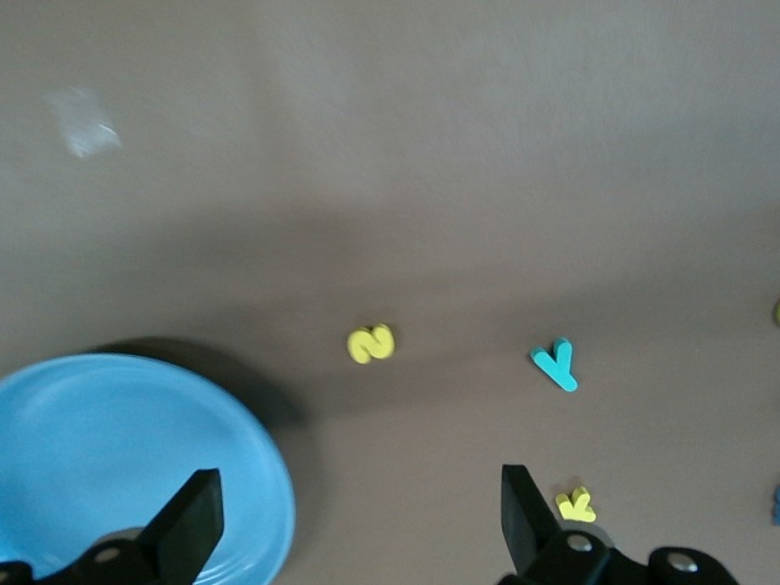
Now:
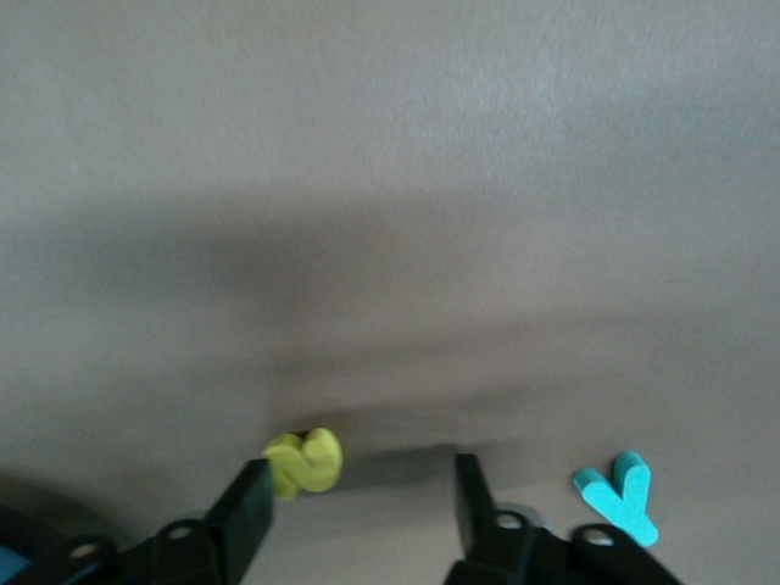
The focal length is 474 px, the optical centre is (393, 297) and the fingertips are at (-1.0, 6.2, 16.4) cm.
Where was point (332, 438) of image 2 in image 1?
[388, 329]
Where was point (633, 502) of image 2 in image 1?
[562, 364]
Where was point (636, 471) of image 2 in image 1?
[563, 345]
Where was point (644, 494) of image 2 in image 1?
[568, 359]
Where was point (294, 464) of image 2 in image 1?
[367, 342]
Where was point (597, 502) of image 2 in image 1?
[542, 364]
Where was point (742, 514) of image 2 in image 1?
[627, 372]
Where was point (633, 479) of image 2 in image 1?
[562, 351]
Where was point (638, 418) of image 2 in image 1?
[565, 316]
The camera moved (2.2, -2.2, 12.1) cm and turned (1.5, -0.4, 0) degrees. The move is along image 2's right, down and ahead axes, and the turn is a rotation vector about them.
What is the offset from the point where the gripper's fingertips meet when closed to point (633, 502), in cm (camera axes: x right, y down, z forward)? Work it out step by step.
Same point in image 1: (562, 364)
Lens distortion: small
With the camera's turn undone = (562, 364) rotated by (-1.5, 0.4, 0) degrees = (566, 377)
Disparity in y = 377 − 502 = -125 px
Pixels from centre = 377 − 297 = 80 px
Depth = (focal length × move down − pixels from centre × move ahead) / disparity = (474 × (-2.2) − 80 × 12.1) / (-125) = (-1042.8 − 968) / (-125) = -2010.8 / (-125) = 16.1 cm
Right of the camera = (x − centre x) × depth / focal length = (633 − 393) × 16.1 / 474 = 8.2 cm
Down from the camera = (y − centre y) × depth / focal length = (502 − 297) × 16.1 / 474 = 7.0 cm
From the fingertips = (right, down, depth) − fingertips = (8.2, 7.0, 16.1) − (-1.0, 6.2, 16.4) = (9.2, 0.8, -0.3) cm
Between the fingers? no
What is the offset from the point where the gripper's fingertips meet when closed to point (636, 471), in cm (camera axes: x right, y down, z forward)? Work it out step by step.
Same point in image 1: (563, 345)
Lens distortion: small
With the camera's turn undone = (563, 345) rotated by (-1.5, 0.4, 0) degrees = (567, 358)
Disparity in y = 358 − 471 = -113 px
Pixels from centre = 358 − 297 = 61 px
Depth = (focal length × move down − pixels from centre × move ahead) / disparity = (474 × (-2.2) − 61 × 12.1) / (-113) = (-1042.8 − 738.1) / (-113) = -1780.9 / (-113) = 15.8 cm
Right of the camera = (x − centre x) × depth / focal length = (636 − 393) × 15.8 / 474 = 8.1 cm
Down from the camera = (y − centre y) × depth / focal length = (471 − 297) × 15.8 / 474 = 5.8 cm
From the fingertips = (right, down, depth) − fingertips = (8.1, 5.8, 15.8) − (-1.0, 6.2, 16.4) = (9.1, -0.4, -0.6) cm
Between the fingers? no
